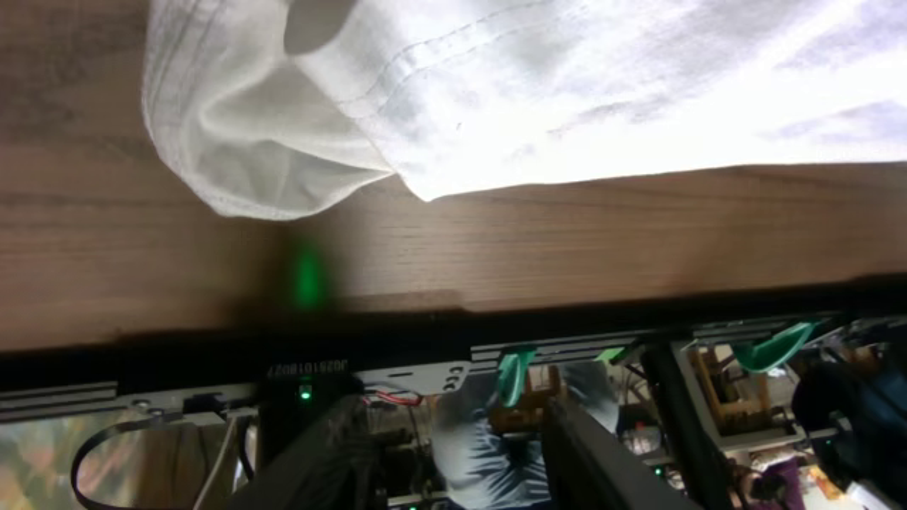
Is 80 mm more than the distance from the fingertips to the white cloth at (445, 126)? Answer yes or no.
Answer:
Yes
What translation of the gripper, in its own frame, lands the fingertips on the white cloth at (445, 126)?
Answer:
Left 2 mm, then up 52 mm, then forward 38 mm
